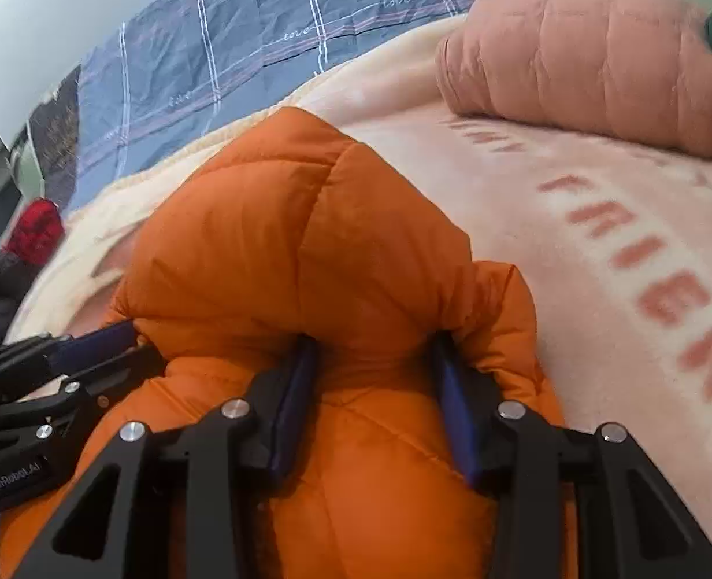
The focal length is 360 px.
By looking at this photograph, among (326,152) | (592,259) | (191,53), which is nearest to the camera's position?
(326,152)

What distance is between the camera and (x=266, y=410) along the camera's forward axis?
8.3cm

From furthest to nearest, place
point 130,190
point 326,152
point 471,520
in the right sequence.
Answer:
point 130,190, point 326,152, point 471,520

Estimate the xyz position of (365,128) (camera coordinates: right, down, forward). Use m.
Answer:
(0.009, -0.163, 0.338)

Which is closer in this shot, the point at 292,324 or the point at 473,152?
the point at 292,324

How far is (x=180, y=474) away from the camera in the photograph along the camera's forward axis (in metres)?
0.07

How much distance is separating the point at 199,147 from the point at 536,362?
647mm

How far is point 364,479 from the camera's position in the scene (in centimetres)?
7.5

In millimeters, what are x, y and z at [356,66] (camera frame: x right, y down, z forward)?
(-2, -306, 426)

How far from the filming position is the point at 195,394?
0.10m

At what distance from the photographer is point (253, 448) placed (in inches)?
2.85

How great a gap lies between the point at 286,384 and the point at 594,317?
108 millimetres

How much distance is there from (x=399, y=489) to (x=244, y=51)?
947 millimetres

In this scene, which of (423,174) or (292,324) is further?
(423,174)

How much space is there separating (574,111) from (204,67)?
0.90 meters

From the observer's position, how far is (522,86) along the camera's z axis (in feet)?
0.74

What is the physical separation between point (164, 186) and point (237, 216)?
1.739ft

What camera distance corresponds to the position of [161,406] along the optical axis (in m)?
0.09

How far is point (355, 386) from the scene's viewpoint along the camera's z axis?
10.4 cm

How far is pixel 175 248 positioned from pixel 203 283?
0.02 m

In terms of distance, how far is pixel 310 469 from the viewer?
80 millimetres

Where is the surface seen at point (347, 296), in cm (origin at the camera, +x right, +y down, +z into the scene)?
(-0.2, 0.2, 10.1)
